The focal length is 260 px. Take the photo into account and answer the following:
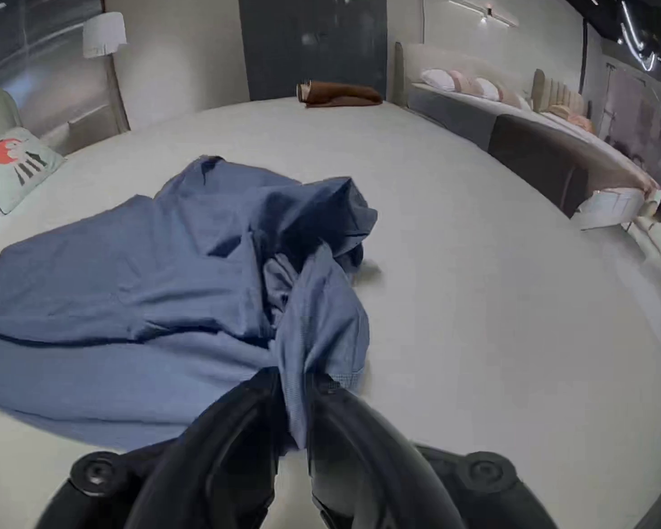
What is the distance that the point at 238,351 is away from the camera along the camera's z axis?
13.9cm

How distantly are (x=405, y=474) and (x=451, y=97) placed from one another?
2254 mm

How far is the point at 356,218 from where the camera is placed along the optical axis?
190 mm

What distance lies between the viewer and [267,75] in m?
2.01

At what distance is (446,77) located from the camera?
1.85m

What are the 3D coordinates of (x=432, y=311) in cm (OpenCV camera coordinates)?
(8.1, 3.7, 19.2)

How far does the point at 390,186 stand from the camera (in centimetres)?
33.4

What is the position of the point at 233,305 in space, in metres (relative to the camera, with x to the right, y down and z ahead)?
(-0.062, 0.026, 0.155)

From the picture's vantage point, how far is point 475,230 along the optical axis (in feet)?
0.89

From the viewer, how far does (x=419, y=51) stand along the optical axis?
6.294 feet

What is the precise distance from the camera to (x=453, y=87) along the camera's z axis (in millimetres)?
1845

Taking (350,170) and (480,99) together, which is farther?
(480,99)

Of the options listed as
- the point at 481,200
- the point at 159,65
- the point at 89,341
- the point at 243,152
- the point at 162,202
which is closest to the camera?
the point at 89,341

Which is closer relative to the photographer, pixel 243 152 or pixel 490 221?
pixel 490 221

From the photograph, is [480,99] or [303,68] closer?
[480,99]

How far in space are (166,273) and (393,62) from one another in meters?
3.00

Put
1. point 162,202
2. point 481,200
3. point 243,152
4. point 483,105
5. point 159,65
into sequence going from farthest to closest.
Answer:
point 159,65 → point 483,105 → point 243,152 → point 481,200 → point 162,202

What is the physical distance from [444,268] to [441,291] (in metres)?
0.03

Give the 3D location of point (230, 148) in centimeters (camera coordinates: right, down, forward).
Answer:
(-19.7, -23.6, 45.6)

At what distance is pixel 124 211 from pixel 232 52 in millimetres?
2509

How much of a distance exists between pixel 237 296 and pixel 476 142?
1.89m

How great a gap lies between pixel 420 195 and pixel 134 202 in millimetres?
397

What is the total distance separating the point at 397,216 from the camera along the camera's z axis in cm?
28.2
